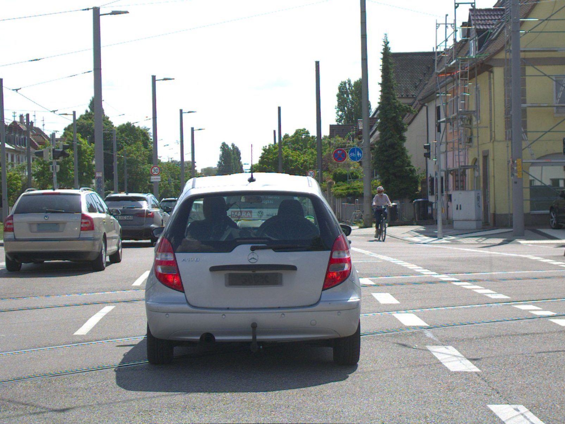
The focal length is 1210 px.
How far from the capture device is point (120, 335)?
12.2 metres

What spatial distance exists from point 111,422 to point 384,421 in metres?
1.77

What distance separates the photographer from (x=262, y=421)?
779 cm

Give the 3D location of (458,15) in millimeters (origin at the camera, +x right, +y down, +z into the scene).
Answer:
(6842, -7610, 47235)

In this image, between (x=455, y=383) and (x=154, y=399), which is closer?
(x=154, y=399)

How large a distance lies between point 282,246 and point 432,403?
1.88 m

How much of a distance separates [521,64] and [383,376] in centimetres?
3641

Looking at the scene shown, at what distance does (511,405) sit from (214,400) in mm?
2087

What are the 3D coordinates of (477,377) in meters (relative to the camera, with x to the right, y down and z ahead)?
(1.55, 1.30, 9.64)

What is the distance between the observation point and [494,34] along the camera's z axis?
2072 inches

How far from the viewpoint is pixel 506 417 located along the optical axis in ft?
26.1

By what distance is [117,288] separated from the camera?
18.1m

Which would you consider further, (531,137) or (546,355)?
(531,137)

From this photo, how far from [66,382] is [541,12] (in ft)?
124

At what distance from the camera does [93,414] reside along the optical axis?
801cm

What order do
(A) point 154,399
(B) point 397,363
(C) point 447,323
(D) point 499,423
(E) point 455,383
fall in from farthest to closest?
1. (C) point 447,323
2. (B) point 397,363
3. (E) point 455,383
4. (A) point 154,399
5. (D) point 499,423

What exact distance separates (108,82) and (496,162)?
15411 millimetres

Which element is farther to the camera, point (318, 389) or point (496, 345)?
point (496, 345)

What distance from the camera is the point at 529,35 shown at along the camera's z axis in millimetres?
44462

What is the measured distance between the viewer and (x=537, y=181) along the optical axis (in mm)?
44571

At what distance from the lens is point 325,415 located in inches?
317

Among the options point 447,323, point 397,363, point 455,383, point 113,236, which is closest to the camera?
point 455,383

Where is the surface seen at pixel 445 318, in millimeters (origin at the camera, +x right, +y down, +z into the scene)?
(1830, 1193, 13656)
